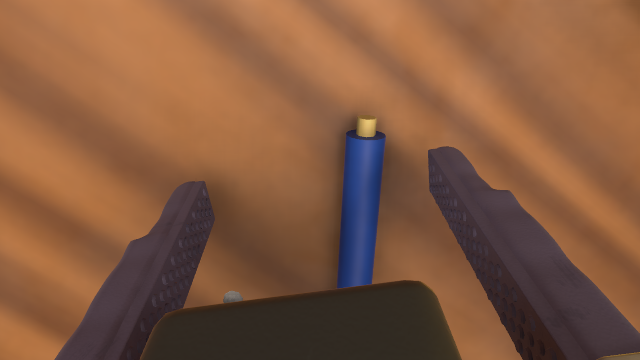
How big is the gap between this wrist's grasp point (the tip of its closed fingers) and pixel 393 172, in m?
0.044

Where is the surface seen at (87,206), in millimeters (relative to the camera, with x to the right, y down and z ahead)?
(-102, 12, 200)

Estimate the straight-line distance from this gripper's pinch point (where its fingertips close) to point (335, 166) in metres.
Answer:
0.029

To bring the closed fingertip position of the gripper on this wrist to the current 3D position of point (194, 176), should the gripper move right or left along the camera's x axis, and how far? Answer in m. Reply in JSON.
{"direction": "left", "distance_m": 0.053}

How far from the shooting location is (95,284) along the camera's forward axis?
21.5 centimetres

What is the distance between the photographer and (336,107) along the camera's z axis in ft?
0.611

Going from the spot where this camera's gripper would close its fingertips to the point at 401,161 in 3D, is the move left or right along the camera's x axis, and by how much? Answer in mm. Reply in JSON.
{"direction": "right", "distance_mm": 36}

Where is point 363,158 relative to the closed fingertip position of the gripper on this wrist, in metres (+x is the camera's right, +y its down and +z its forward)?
(0.018, -0.010, 0.010)

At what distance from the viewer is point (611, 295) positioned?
0.225m

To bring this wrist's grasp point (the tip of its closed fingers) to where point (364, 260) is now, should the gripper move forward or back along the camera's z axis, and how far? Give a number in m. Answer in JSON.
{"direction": "forward", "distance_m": 0.027}

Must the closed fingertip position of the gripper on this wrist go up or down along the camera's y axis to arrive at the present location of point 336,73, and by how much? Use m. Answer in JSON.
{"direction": "up", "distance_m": 0.044}

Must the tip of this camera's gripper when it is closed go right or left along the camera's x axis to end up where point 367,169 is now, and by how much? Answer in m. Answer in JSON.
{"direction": "right", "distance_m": 0.019}

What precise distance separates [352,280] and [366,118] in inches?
2.81

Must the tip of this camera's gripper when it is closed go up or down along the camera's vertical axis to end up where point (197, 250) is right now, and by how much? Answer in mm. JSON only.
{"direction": "down", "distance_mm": 21}

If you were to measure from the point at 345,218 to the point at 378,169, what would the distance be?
0.026m

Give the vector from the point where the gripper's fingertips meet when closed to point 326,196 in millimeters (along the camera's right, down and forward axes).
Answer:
(3, 5, 32)

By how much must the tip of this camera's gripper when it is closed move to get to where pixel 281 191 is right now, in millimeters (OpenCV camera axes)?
(-16, 3, 31)

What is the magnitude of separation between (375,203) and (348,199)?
0.037ft

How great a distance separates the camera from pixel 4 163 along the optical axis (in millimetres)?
192

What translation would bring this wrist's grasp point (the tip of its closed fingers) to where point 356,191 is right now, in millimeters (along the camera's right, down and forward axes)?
(15, 3, 15)
